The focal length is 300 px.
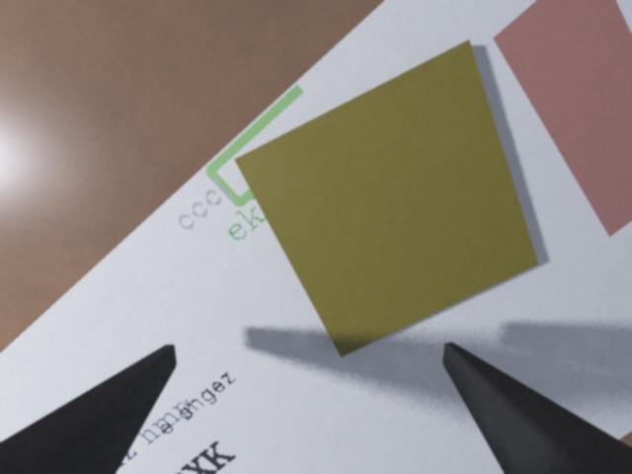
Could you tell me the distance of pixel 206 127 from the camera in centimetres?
11.0

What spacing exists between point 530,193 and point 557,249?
0.030 m

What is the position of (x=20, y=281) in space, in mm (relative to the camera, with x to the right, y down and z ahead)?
(-119, 18, 118)

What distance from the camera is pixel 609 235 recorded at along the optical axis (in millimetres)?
131

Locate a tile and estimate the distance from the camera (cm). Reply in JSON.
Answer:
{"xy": [394, 201], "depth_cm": 11.5}

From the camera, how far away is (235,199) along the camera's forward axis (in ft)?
0.383

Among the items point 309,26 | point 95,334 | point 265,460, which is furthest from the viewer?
point 265,460

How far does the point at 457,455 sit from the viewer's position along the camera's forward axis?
154mm

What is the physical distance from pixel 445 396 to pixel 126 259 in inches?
6.24

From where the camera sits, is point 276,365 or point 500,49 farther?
point 276,365

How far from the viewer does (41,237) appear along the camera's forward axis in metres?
0.115

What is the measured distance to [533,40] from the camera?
0.111m

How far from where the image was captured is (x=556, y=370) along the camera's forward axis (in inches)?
5.75

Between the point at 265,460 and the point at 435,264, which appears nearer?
the point at 435,264

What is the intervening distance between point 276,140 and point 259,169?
0.040ft

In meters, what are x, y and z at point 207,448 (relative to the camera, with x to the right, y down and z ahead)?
(-0.052, 0.102, 0.143)

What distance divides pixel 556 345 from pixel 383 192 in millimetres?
117

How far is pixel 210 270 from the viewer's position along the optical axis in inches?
4.82
